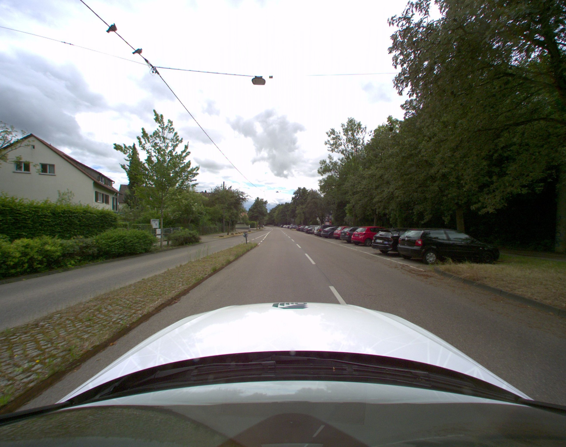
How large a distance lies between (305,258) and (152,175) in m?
10.5

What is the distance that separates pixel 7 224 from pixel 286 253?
11881 mm

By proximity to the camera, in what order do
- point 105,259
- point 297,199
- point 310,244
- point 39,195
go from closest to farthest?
point 105,259 < point 310,244 < point 39,195 < point 297,199

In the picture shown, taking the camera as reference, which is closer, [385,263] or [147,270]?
[147,270]

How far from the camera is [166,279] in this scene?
5596 millimetres

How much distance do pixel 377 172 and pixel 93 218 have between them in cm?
2105

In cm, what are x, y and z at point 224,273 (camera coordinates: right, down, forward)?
(-200, 160, 674)

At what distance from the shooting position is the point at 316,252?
1157cm

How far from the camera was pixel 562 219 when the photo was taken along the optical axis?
10812 mm

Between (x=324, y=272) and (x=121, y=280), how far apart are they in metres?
6.06

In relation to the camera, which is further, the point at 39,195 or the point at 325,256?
the point at 39,195

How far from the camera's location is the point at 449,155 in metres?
6.05

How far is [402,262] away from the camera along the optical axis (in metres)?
8.79

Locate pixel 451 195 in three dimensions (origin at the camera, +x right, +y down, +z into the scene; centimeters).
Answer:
(763, -125, 983)

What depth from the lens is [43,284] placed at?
18.9 ft

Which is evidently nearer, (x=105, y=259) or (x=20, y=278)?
(x=20, y=278)

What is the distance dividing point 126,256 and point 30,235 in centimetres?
388

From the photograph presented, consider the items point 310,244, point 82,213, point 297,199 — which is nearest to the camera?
point 82,213

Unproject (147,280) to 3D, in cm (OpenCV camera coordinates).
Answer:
(-375, 154, 567)

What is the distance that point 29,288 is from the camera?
17.7ft

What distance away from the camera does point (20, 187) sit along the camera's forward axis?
24.2 metres

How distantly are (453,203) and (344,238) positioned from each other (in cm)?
917

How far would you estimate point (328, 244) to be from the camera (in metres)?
17.5
